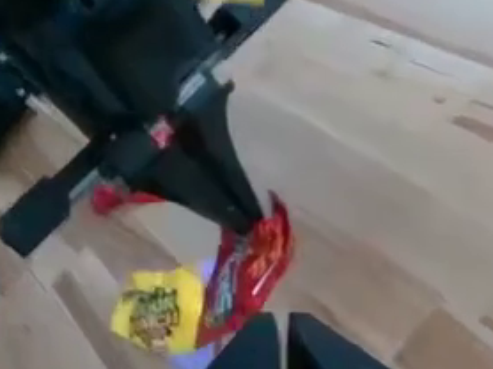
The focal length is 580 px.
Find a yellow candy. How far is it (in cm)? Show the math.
Pixel: (156, 314)
Opposite edges: (150, 350), (164, 271)
Size in pixels = √((164 − 150)² + (350 − 271)²) = 80 px
Physical size ≈ 5.5 cm
Distance = focal length × physical size / size in pixels = 580 × 5.5 / 80 = 39.9 cm
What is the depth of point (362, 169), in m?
0.367
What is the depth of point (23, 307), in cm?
46.9
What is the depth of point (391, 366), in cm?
30.5
